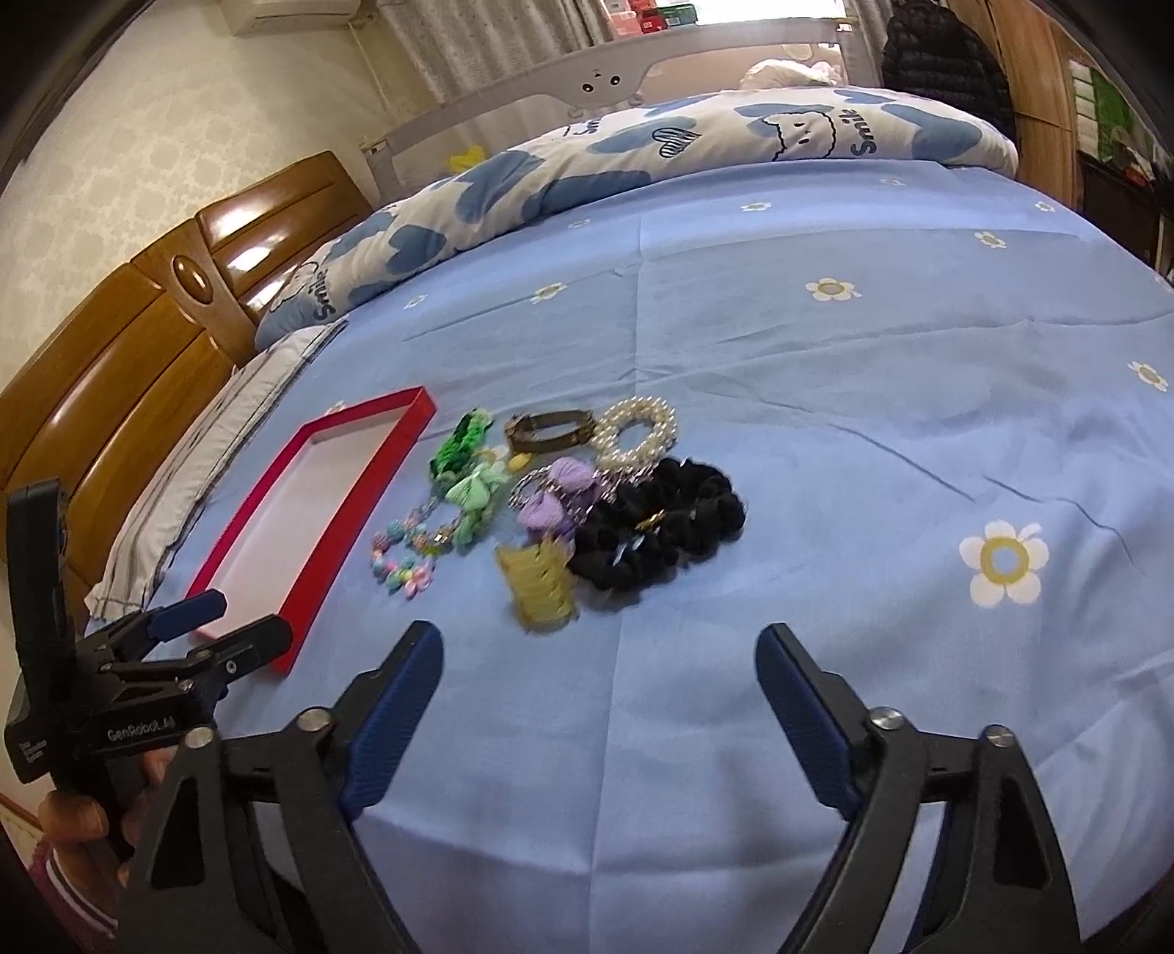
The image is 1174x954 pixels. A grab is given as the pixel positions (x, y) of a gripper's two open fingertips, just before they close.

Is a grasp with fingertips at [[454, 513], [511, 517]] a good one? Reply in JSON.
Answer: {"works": true}

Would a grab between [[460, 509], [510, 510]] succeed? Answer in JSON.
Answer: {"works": true}

